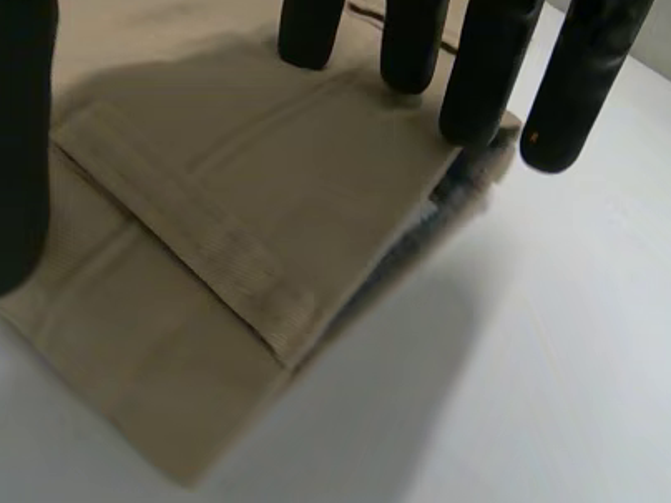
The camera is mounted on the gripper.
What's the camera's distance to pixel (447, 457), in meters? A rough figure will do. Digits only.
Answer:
0.15
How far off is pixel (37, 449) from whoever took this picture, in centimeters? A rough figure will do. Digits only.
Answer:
11
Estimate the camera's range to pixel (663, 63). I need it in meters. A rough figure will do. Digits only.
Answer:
0.58
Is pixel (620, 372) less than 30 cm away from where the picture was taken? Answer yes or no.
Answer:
yes
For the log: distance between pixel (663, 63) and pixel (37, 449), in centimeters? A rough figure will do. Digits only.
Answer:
61
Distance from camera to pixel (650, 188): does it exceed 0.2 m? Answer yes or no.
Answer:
yes
